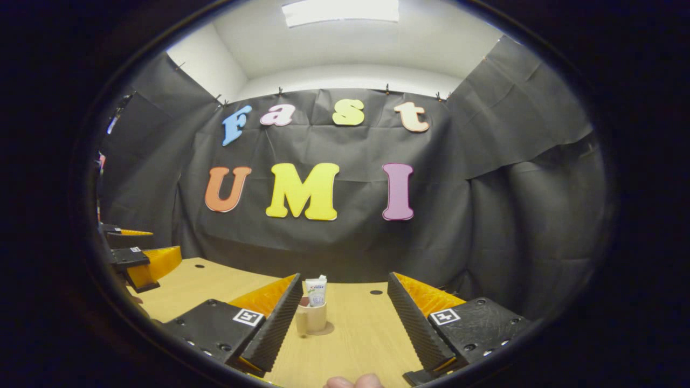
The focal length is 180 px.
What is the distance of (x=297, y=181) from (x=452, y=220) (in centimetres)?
80.8

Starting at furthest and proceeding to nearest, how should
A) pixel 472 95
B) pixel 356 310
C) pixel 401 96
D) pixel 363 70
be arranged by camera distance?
pixel 363 70 > pixel 401 96 > pixel 472 95 > pixel 356 310

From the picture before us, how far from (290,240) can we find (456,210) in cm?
82.4

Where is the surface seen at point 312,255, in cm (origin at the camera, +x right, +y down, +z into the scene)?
(-15.6, 29.8, 74.7)

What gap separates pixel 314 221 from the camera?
0.782m

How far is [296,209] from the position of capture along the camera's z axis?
2.623 ft

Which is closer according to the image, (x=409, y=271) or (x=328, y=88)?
(x=409, y=271)

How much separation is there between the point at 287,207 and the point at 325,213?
0.193 meters

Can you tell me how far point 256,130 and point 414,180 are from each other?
3.471 feet

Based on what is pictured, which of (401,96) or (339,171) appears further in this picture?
(401,96)

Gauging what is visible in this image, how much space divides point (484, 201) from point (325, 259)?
830 millimetres

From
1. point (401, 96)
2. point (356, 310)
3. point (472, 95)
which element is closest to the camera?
point (356, 310)

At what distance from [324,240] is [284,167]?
0.480 meters

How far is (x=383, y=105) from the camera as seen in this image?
3.312 feet

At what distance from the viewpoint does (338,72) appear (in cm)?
140.9

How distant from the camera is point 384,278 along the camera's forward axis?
730 millimetres

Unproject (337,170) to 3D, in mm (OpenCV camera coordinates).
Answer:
(-48, -160, 851)

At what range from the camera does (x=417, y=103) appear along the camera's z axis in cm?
98.2

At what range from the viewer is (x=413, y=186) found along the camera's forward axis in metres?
0.790

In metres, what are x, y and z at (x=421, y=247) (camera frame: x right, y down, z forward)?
(0.353, 0.260, 0.737)

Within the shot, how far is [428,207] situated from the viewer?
775 millimetres

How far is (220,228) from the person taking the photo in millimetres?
767

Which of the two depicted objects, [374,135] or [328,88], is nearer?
[374,135]
